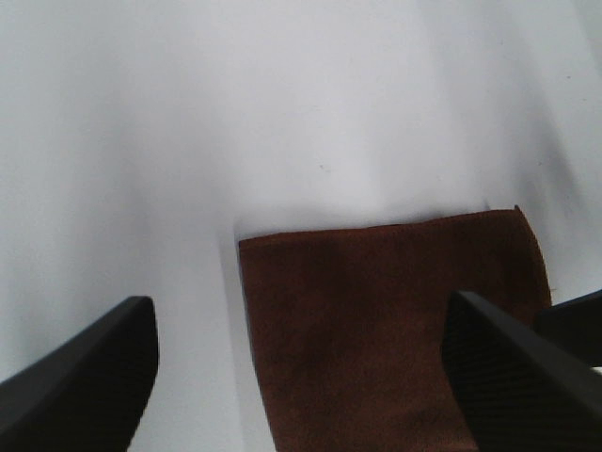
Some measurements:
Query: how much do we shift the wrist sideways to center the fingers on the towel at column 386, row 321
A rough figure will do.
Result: Right 5 centimetres
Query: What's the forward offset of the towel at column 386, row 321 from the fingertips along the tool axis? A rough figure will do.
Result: About 11 centimetres
